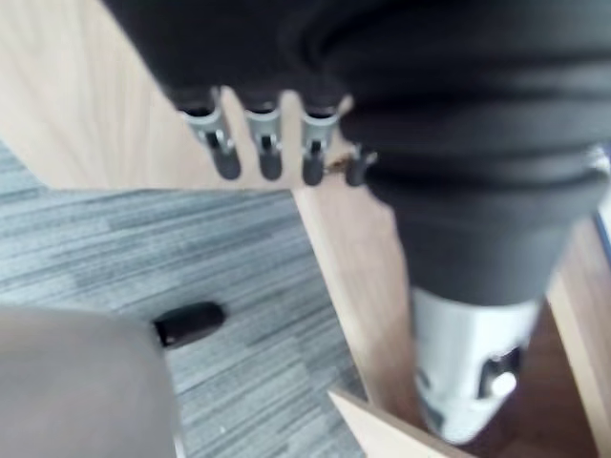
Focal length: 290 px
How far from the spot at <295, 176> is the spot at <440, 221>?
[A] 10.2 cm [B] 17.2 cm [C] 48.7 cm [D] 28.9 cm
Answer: C
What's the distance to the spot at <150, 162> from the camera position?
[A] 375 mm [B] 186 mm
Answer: A
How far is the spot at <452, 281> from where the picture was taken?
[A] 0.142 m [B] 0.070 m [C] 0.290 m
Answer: B
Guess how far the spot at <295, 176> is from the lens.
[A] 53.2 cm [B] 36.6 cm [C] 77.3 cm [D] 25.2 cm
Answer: A
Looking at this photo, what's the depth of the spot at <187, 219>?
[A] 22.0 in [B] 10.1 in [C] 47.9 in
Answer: A
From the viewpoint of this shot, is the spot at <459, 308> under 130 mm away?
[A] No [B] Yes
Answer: B
